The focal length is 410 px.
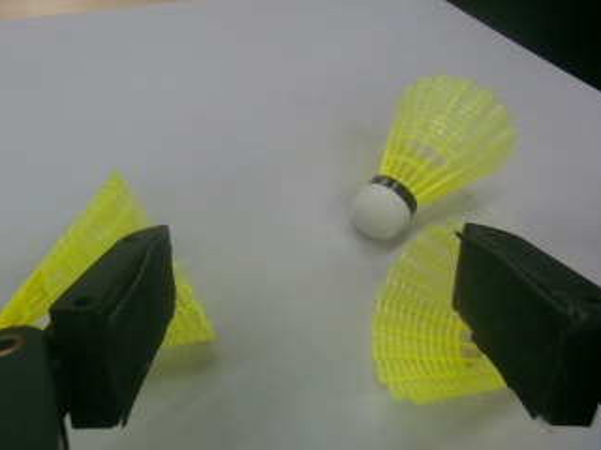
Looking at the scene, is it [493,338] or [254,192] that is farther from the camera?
[254,192]

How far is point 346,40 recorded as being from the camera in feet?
1.098

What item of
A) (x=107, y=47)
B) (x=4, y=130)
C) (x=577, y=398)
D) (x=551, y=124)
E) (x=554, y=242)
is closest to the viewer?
(x=577, y=398)

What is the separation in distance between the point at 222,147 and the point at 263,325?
0.357ft

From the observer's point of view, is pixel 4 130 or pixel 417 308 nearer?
pixel 417 308

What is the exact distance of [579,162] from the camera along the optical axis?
0.283m

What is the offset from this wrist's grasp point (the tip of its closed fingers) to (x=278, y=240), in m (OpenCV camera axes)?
(-0.013, 0.000, 0.080)

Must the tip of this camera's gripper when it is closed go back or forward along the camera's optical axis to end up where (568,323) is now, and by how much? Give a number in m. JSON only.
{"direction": "back", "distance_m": 0.048}

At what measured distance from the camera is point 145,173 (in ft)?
0.669

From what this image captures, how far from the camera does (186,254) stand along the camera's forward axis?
17.9cm

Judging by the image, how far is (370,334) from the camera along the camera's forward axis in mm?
171

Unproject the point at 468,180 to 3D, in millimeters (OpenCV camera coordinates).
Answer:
(84, -22, 209)

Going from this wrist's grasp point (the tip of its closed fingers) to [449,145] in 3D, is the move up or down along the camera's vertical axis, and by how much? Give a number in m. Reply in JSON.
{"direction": "up", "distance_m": 0.045}

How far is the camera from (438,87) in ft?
0.661

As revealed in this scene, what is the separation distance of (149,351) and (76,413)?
0.056ft

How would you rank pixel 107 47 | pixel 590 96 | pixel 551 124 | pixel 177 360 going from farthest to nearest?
1. pixel 590 96
2. pixel 551 124
3. pixel 107 47
4. pixel 177 360

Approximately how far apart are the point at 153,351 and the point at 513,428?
0.476 ft

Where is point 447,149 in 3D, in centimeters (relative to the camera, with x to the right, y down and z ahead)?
(6.9, -3.6, 19.6)

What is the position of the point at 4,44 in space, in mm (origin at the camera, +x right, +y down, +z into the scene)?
(-190, -117, 248)

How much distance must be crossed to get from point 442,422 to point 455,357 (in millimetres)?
25

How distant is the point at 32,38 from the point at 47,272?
241 mm

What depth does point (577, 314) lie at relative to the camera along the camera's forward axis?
66 mm

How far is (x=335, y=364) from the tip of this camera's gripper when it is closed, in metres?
0.067

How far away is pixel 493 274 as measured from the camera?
0.280 feet

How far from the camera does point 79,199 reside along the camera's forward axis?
0.186 metres

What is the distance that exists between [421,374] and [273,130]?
0.157 meters
